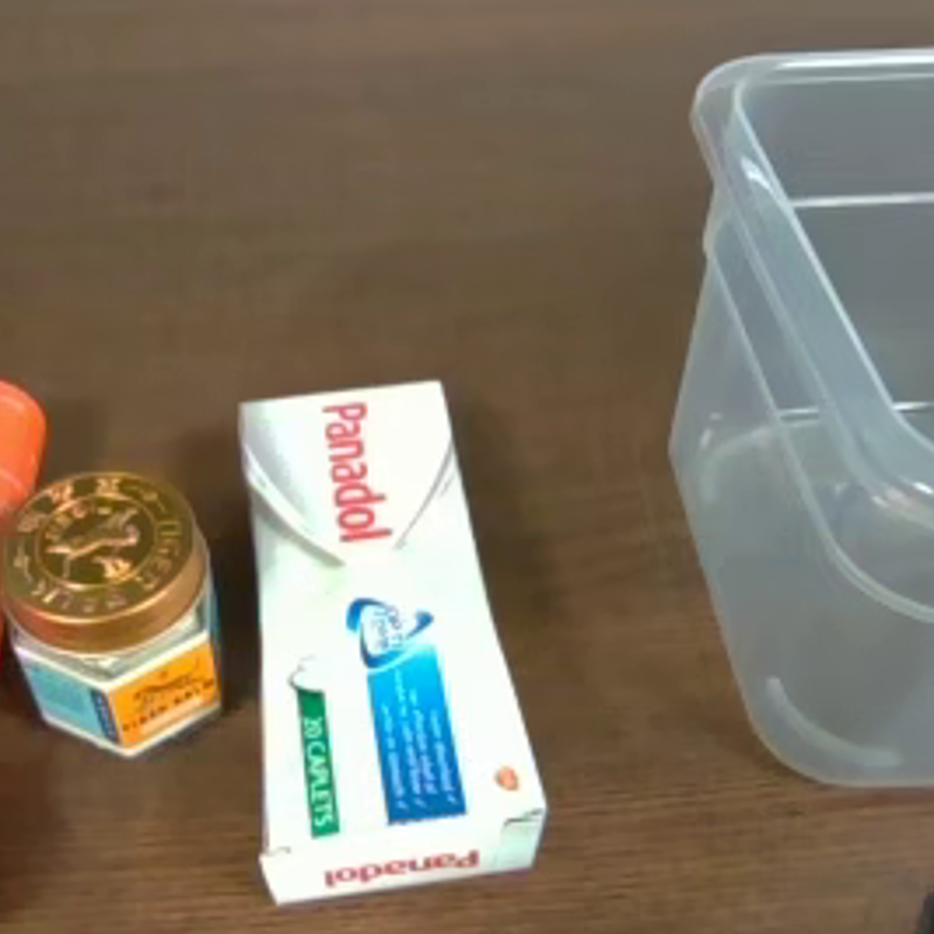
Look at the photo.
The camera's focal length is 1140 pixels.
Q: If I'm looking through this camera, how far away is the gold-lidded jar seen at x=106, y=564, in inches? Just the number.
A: 8.7
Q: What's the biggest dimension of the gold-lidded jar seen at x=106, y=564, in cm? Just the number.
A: 6.0
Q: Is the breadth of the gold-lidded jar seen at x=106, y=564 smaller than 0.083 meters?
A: yep
